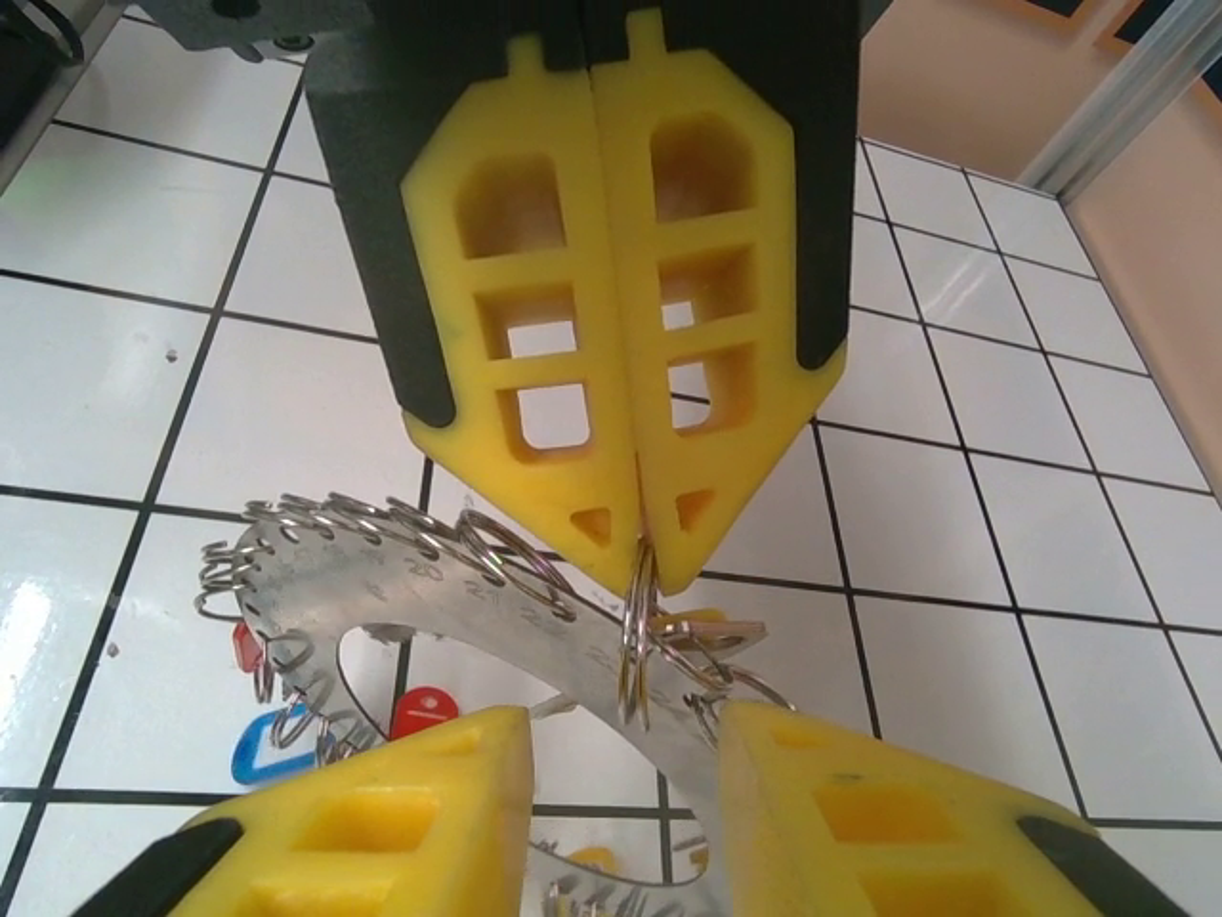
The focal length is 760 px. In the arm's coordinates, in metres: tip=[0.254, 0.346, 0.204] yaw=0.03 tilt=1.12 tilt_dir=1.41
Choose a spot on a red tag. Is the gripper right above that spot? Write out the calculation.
Red tag: pixel (422, 707)
Where the gripper would land: (422, 904)
Error right in the image ≈ -0.008 m
Error up in the image ≈ 0.061 m
Image right, in the arm's axes = (cos(yaw), sin(yaw)) = (cos(0.03), sin(0.03)) = (1.000, 0.030)
Image up, in the arm's axes = (-sin(yaw), cos(yaw)) = (-0.030, 1.000)
Move = error right × image right + error up × image up = -0.008 × (1.000, 0.030) + 0.061 × (-0.030, 1.000) = (-0.010, 0.061) m
Target = tip + move = (0.254, 0.346) + (-0.010, 0.061) = (0.244, 0.407) m
Length of the move = √((-0.010)² + 0.061²) = 0.062 m
Lined up (within 0.02 m)? 0.062 ≥ 0.02, so no
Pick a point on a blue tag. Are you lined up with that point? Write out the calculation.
Blue tag: pixel (249, 772)
Where the gripper would land: (422, 904)
Error right in the image ≈ -0.061 m
Error up in the image ≈ 0.036 m
Image right, in the arm's axes = (cos(yaw), sin(yaw)) = (cos(0.03), sin(0.03)) = (1.000, 0.030)
Image up, in the arm's axes = (-sin(yaw), cos(yaw)) = (-0.030, 1.000)
Move = error right × image right + error up × image up = -0.061 × (1.000, 0.030) + 0.036 × (-0.030, 1.000) = (-0.062, 0.034) m
Target = tip + move = (0.254, 0.346) + (-0.062, 0.034) = (0.192, 0.380) m
Length of the move = √((-0.062)² + 0.034²) = 0.071 m
Lined up (within 0.02 m)? 0.071 ≥ 0.02, so no
